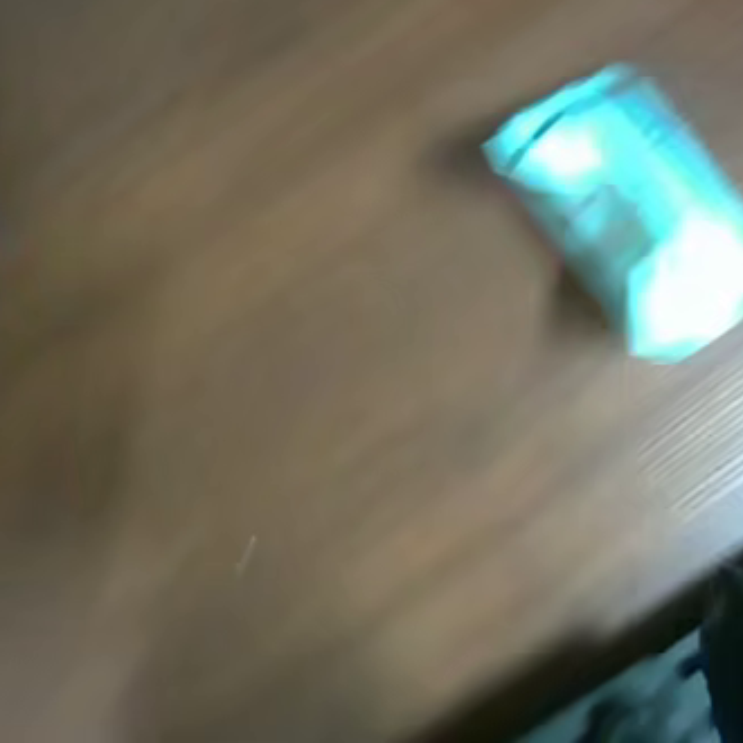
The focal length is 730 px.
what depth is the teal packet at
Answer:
roughly 11.3 inches
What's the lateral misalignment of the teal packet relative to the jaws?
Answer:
4.6 inches right
